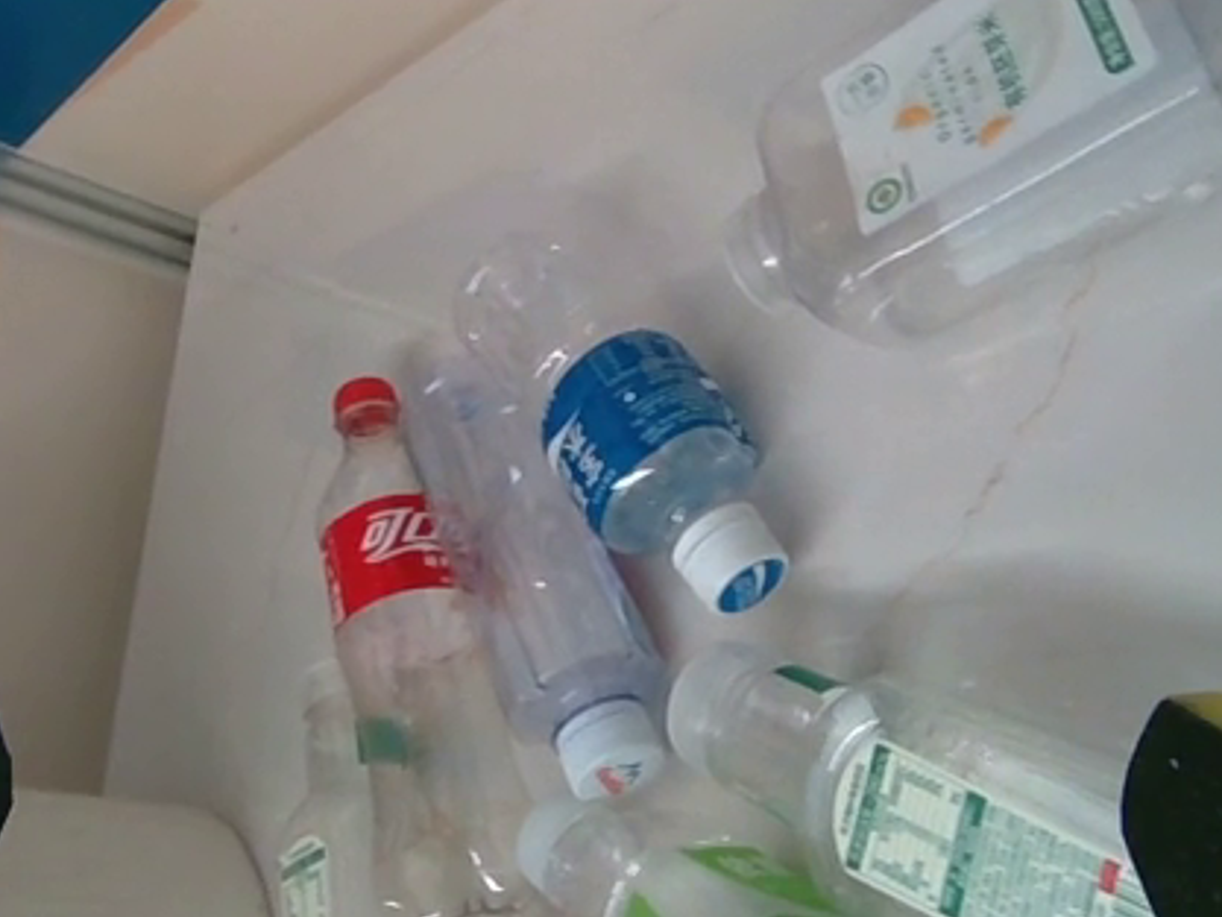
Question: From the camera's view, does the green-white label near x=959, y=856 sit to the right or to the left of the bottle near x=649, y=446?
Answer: right

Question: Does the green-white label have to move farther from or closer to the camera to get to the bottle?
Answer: farther

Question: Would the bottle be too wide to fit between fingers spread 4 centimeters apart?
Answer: yep

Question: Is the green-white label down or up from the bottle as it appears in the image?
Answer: down

